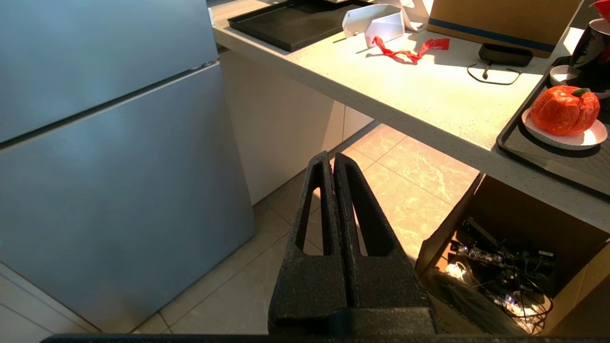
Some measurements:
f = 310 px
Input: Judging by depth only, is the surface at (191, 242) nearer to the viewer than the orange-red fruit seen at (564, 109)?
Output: no
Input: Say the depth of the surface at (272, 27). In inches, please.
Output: That's 30.8in.
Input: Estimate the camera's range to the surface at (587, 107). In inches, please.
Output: Somewhere near 17.2in.
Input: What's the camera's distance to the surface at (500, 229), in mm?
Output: 1199mm or so.
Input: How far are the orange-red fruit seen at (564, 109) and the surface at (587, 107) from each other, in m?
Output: I get 0.026m.
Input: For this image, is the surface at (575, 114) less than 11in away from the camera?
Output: no
